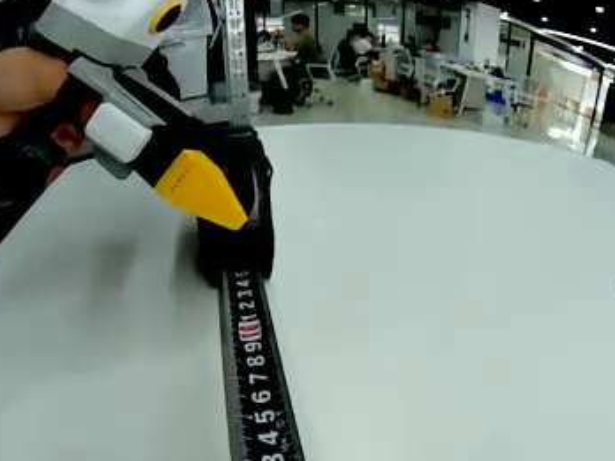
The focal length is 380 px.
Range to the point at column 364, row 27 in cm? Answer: 523.7
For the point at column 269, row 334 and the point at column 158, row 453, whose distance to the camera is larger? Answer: point at column 269, row 334
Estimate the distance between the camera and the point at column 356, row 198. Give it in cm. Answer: 34.2
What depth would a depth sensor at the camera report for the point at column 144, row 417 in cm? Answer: 14.3
